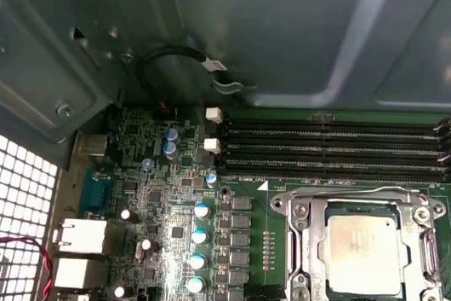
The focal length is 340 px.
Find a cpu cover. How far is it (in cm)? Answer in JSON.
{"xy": [355, 199], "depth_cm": 19.5}
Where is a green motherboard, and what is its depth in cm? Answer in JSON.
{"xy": [175, 241], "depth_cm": 19.7}
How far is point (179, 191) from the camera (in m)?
0.206
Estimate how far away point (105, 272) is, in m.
0.189
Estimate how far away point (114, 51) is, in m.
0.166
